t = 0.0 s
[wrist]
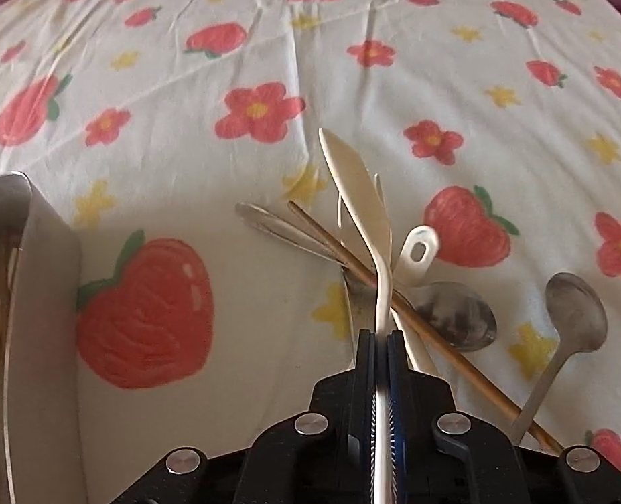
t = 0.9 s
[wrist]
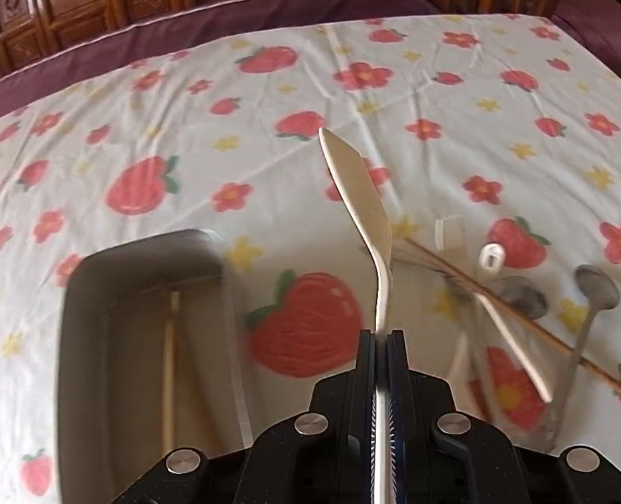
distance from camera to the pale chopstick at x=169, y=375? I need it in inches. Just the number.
10
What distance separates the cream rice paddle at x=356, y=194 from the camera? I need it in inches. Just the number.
6
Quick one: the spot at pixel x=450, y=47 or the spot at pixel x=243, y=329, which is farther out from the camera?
spot at pixel x=450, y=47
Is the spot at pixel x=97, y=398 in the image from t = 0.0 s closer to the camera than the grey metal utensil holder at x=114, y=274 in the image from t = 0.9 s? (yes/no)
yes
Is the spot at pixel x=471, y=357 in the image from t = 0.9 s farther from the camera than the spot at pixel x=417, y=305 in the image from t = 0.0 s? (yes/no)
yes
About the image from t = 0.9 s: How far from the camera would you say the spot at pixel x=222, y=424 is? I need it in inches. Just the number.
9
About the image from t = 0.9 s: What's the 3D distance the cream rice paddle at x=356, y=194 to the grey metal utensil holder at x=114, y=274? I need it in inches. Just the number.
8
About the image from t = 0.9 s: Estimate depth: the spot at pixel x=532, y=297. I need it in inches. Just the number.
10
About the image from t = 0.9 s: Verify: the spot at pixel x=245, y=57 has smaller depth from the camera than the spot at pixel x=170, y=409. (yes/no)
no
